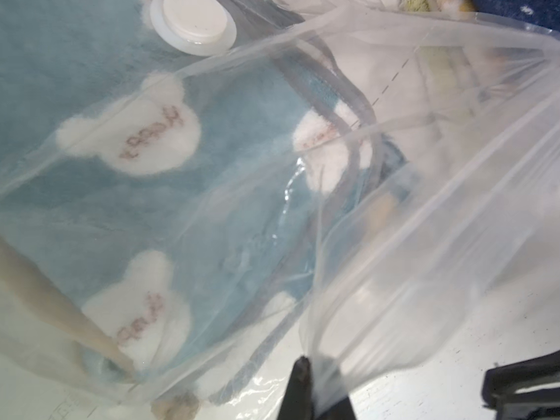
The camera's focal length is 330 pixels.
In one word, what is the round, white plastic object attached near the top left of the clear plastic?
Valve

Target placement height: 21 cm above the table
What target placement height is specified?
21 cm above the table

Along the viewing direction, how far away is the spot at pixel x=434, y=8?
310 mm

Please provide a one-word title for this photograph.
Packaging

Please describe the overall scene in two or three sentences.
A soft blue fabric with white bear-head shapes, some bearing reddish lettering, is seen through clear, wrinkled plastic. A round white plastic fitting is located near the top left, and a pale surface is visible beneath. Dark parts, which appear to belong to a gripper, enter from the lower edge and the lower right.

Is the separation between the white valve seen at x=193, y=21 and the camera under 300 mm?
yes

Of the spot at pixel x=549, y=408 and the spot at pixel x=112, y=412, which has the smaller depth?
the spot at pixel x=549, y=408

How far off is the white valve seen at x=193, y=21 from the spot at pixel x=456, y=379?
335 mm

